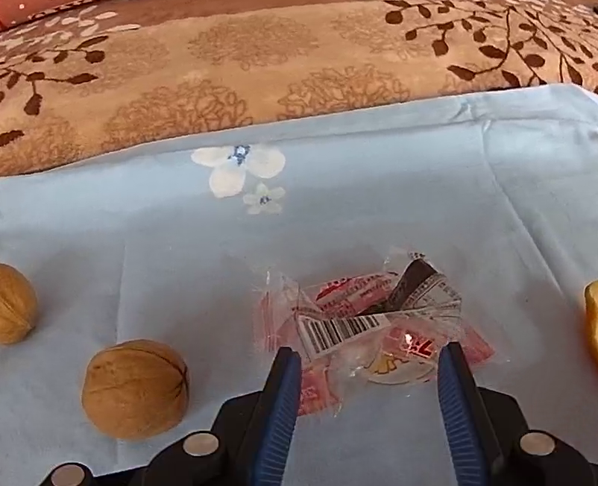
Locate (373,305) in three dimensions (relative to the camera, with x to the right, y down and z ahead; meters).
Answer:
(0.026, 0.022, 0.160)

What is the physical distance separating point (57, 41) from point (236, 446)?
0.434 m

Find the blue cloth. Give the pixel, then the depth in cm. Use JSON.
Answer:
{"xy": [367, 212], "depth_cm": 22.7}

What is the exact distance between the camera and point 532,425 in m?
0.145

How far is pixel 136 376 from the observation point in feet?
0.436

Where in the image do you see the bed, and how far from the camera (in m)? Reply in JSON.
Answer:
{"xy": [233, 48], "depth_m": 0.344}

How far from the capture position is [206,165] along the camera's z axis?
234 mm

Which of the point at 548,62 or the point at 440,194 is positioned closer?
the point at 440,194

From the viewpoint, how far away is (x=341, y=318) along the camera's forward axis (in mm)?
150

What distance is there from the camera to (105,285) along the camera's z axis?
195mm

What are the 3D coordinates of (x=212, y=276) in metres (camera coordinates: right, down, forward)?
(-0.038, 0.014, 0.200)

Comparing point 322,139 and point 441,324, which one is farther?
point 322,139

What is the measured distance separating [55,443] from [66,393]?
2.1 centimetres

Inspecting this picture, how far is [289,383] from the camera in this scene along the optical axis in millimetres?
106

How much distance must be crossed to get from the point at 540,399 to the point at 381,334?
0.240 ft

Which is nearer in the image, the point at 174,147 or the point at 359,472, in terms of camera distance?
the point at 359,472

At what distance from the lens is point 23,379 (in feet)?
0.522

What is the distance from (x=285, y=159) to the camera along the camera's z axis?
9.50 inches

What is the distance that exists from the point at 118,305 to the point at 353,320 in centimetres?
10.5
